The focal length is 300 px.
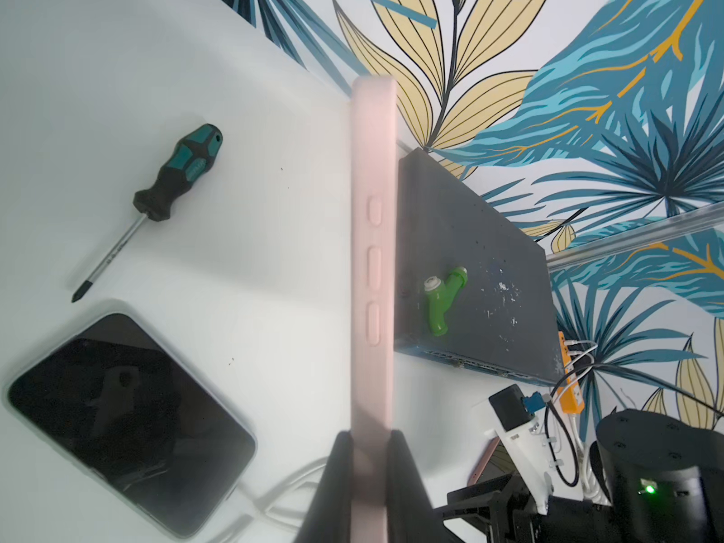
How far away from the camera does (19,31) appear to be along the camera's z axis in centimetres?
22.9

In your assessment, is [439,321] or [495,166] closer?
[439,321]

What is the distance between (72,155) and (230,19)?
24.1 cm

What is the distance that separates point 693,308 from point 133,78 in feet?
3.178

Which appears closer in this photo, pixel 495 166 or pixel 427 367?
pixel 427 367

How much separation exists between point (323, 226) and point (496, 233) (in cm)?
35.8

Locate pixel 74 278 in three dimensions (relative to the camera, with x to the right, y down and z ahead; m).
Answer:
(-0.199, 0.004, 0.214)

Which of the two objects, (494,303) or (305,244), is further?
(494,303)

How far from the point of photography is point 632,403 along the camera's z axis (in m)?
0.638

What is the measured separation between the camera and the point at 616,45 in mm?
380

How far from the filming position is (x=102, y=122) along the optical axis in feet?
0.813

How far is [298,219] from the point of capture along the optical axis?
0.343 meters

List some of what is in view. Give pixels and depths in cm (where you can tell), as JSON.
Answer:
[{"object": "pink-cased phone", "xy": [374, 235]}, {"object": "worktop", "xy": [263, 306], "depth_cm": 29.3}, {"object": "screwdriver", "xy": [159, 197], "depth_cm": 24.0}]

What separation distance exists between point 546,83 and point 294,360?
1.593 ft

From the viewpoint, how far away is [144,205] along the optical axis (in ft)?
0.775

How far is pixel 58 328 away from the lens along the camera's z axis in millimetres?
203

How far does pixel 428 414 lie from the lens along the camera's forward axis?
39.3 cm

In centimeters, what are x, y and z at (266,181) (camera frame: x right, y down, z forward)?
(-10.3, -9.1, 33.0)
